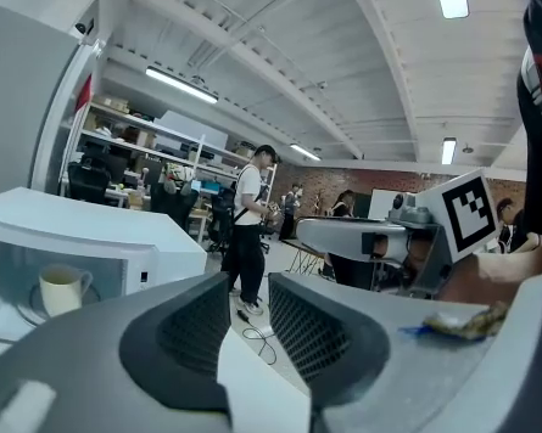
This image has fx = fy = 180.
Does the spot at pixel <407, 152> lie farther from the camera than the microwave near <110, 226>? yes
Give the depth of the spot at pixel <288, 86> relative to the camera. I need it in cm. around 227cm
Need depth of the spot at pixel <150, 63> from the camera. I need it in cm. around 211cm
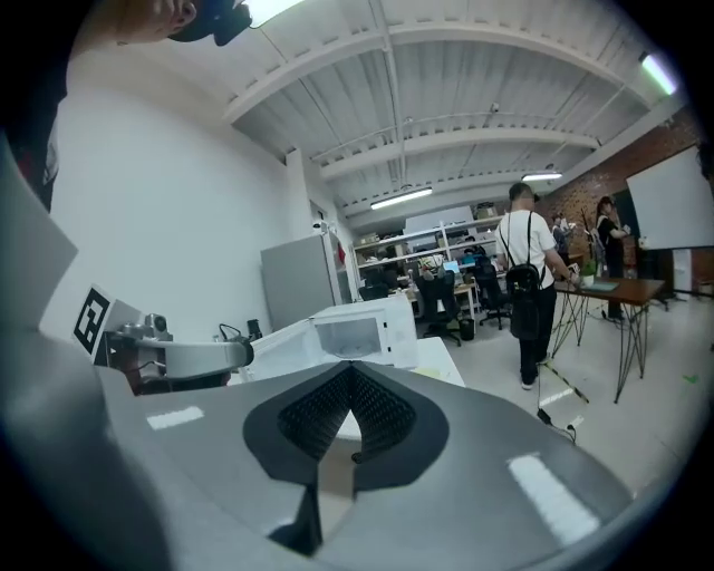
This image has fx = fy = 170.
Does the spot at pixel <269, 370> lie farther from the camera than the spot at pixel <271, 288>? no
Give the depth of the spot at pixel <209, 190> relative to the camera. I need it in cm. around 87cm
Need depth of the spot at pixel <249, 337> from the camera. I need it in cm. around 102cm
